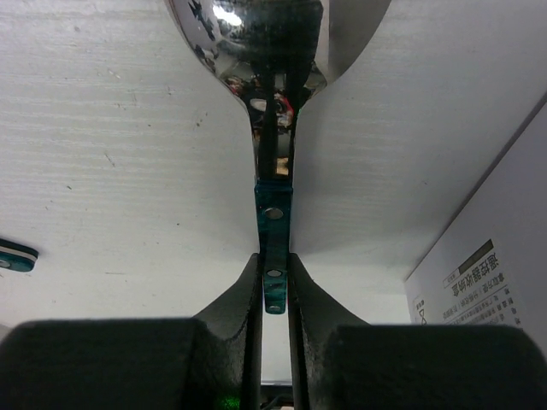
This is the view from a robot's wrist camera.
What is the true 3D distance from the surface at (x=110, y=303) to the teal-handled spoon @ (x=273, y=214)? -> 154 millimeters
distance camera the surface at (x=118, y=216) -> 131 millimeters
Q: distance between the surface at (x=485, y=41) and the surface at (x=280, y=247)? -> 86 millimeters
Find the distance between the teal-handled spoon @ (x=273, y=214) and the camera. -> 110 millimeters
